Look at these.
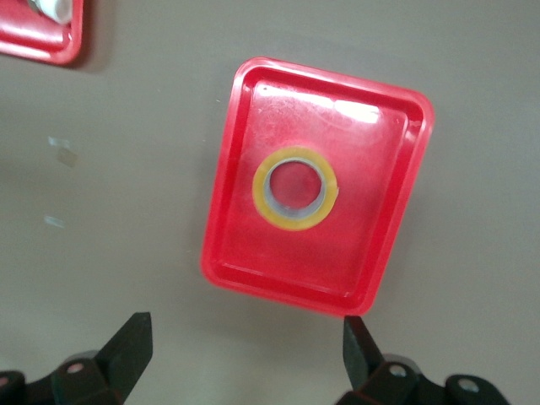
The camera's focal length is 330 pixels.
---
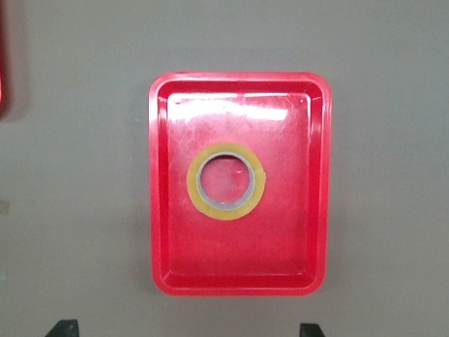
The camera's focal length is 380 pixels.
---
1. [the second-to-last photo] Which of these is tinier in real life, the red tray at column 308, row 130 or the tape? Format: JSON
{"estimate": "tape"}
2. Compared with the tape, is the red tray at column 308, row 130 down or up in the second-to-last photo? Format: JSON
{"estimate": "up"}
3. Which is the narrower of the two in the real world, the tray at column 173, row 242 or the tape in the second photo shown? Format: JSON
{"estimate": "tape"}
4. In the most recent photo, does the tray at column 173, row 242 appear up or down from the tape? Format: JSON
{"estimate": "down"}
